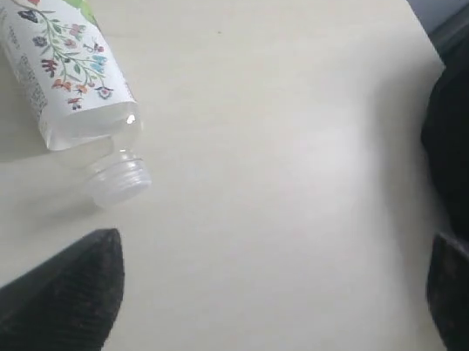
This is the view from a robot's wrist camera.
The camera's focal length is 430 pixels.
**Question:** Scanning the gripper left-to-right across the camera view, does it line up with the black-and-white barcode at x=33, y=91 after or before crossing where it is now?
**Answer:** Before.

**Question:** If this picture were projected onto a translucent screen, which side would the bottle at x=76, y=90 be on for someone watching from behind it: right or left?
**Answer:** Right.

